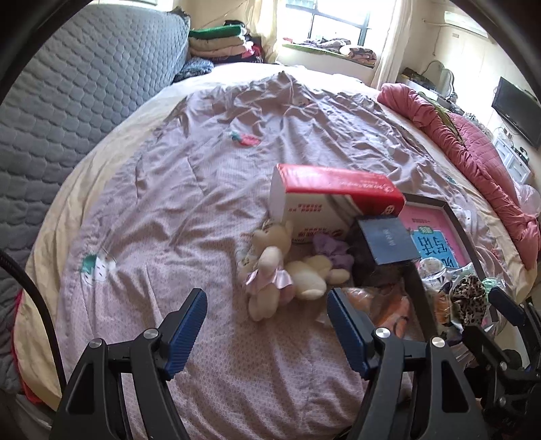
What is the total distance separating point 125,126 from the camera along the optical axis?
44.7cm

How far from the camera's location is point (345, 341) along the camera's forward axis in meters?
0.084

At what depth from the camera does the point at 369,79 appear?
6.939 ft

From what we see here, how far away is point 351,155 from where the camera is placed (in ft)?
1.459

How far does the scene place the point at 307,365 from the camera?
177 mm

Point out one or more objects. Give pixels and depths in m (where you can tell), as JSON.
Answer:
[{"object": "pink dress", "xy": [271, 271], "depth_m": 0.181}, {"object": "pink quilt", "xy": [473, 149]}, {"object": "grey padded headboard", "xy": [68, 85]}, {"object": "purple scrunchie", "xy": [330, 249], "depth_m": 0.238}, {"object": "dark blue box", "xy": [387, 242], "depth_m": 0.218}]

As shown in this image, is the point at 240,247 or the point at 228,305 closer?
the point at 228,305

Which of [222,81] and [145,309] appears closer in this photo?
[145,309]

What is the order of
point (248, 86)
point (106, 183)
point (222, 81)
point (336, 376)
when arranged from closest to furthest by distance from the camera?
point (336, 376) → point (106, 183) → point (248, 86) → point (222, 81)

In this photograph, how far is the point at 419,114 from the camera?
2.411ft

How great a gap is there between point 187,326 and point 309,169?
0.229 metres

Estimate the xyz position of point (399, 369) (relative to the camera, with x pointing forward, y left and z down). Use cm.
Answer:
(5.1, -4.6, 4.6)

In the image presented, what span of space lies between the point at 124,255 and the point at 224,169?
0.711 feet

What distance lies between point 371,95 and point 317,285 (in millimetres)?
1441

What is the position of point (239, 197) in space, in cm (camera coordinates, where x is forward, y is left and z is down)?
(30.6, 4.3, -5.9)

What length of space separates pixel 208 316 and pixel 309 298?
10.4cm

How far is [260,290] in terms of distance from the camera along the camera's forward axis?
18.0 cm

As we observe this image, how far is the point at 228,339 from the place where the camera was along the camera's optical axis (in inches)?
7.28
